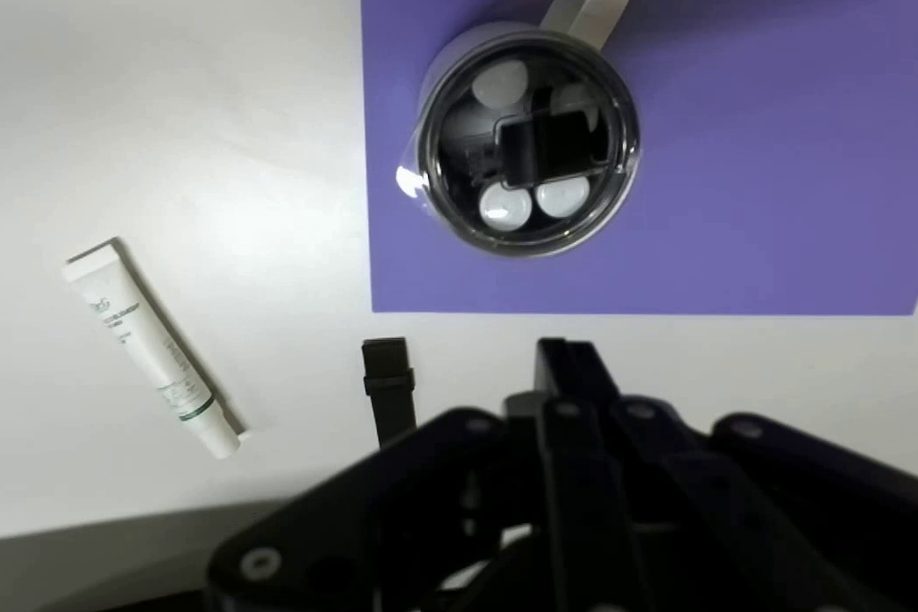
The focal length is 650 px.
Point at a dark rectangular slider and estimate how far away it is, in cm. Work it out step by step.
Location: (559, 150)
Edge pixels: (499, 160), (591, 135)
Size in pixels = √((591 - 499)² + (160 - 135)²) = 95 px
Physical size ≈ 3.6 cm
Distance = focal length · physical size / size in pixels = 650 · 3.6 / 95 = 24.6 cm
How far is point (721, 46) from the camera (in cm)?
32.3
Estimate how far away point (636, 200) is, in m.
0.357
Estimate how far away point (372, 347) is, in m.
0.389
